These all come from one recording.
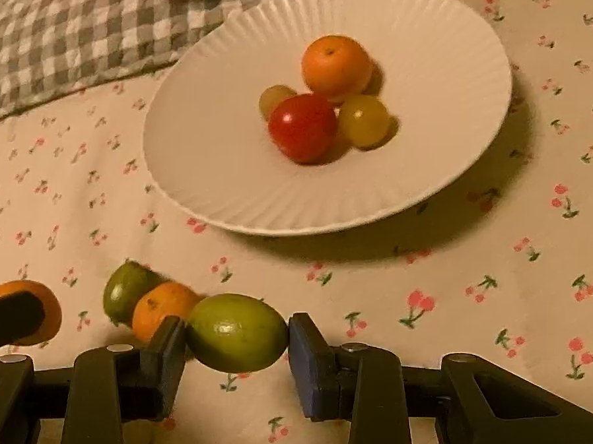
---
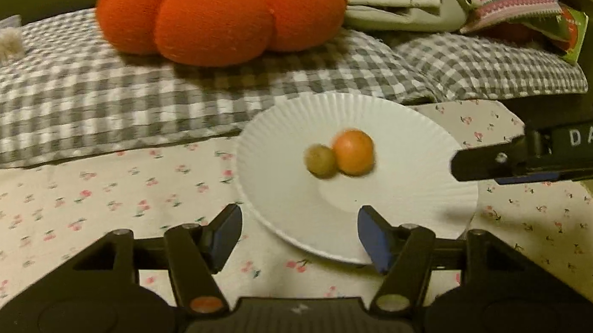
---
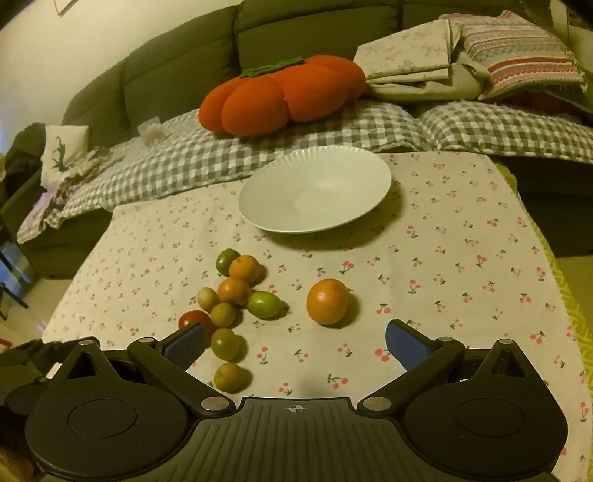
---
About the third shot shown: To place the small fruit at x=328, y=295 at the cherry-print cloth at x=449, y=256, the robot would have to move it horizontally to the right in the image.
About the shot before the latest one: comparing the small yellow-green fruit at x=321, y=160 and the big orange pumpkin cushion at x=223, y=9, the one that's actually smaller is the small yellow-green fruit.
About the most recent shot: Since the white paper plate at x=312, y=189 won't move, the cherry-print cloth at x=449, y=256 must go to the left in the image to meet it.
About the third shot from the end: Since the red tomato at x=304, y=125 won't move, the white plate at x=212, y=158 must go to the right in the image to meet it.
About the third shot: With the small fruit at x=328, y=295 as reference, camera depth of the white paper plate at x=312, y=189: farther.
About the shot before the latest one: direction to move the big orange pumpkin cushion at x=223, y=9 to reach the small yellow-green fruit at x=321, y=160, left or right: right
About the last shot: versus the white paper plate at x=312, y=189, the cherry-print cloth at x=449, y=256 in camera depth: closer
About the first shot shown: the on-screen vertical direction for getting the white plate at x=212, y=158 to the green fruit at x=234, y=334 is down
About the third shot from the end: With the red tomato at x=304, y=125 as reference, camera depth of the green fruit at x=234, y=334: closer.
